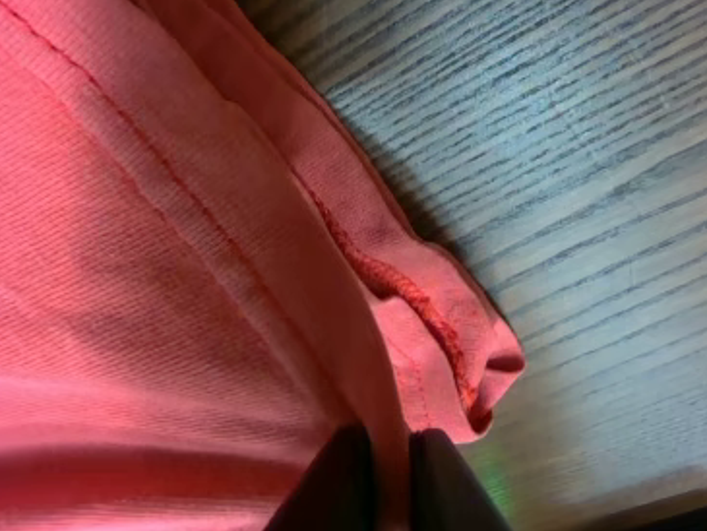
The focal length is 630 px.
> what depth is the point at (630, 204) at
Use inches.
Close to 5.5 in.
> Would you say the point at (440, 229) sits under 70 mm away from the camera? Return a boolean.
False
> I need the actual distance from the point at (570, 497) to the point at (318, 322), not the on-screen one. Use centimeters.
approx 18.4 cm
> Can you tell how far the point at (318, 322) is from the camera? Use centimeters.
11.4 cm or so.
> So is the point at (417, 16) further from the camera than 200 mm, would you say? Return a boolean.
False
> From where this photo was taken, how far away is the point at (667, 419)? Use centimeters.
20.9 cm, roughly.
